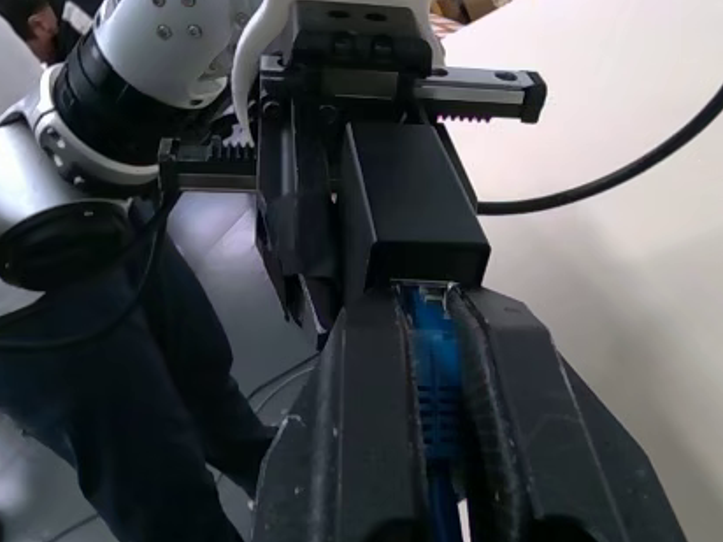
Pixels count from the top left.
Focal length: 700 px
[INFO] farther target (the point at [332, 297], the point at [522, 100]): the point at [522, 100]
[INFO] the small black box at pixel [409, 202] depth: 0.114 m
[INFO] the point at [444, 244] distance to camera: 0.105 m
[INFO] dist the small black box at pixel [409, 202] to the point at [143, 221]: 0.282 m
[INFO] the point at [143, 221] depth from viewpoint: 0.367 m
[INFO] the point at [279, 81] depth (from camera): 0.159 m
